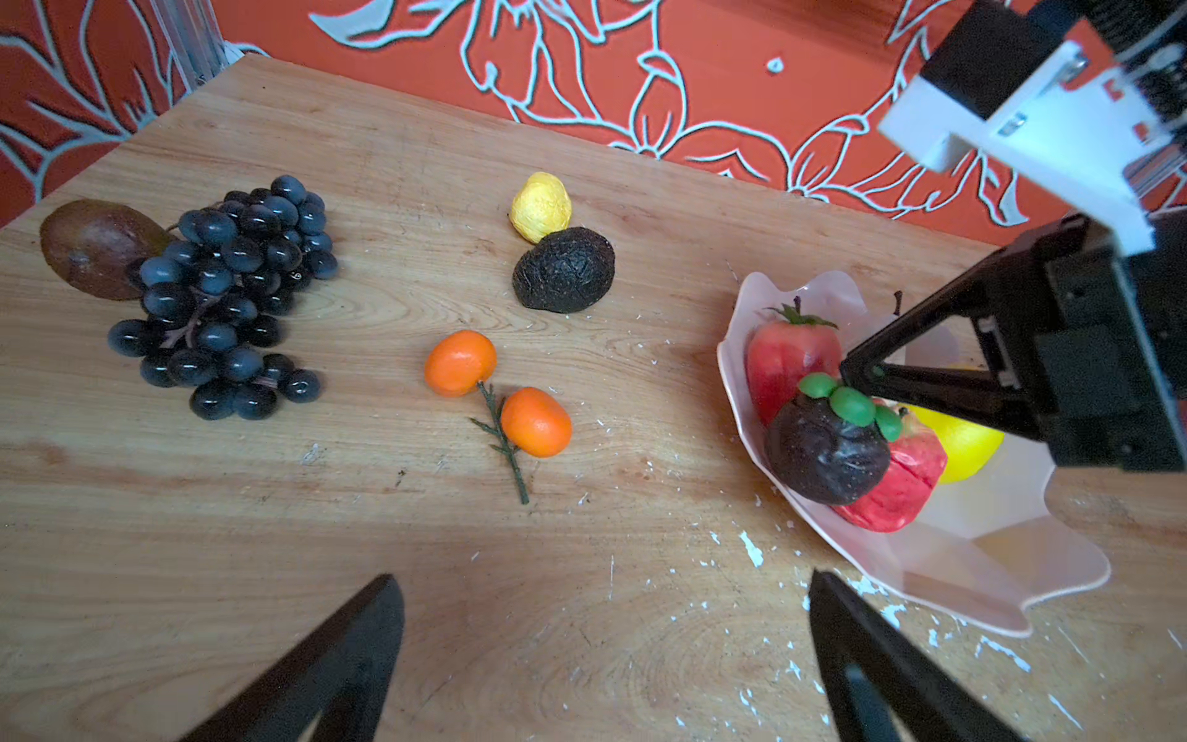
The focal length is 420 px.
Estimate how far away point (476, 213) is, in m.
0.39
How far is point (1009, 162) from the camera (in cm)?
14.2
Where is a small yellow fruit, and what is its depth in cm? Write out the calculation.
Location: (541, 207)
Opposite edges: (511, 220), (566, 192)
Apparent size = √((566 − 511)² + (220 − 192)²) = 62 px
Actual size ≈ 5.4 cm
Distance = focal length × actual size / apparent size = 420 × 5.4 / 62 = 36.6 cm
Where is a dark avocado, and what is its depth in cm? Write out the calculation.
Location: (562, 276)
Opposite edges: (514, 270), (614, 270)
Apparent size = 614 − 514 = 100 px
Actual size ≈ 7.5 cm
Distance = focal length × actual size / apparent size = 420 × 7.5 / 100 = 31.5 cm
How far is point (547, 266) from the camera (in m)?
0.30
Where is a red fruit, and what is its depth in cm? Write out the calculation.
Location: (892, 503)
Opposite edges: (862, 527), (935, 435)
Apparent size = √((935 − 862)² + (527 − 435)²) = 117 px
Actual size ≈ 6.8 cm
Distance = focal length × actual size / apparent size = 420 × 6.8 / 117 = 24.4 cm
